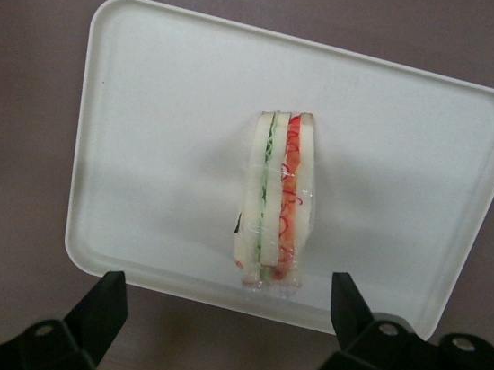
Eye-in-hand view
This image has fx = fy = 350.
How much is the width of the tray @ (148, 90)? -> Somewhere near 272 millimetres.
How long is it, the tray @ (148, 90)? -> around 387 millimetres
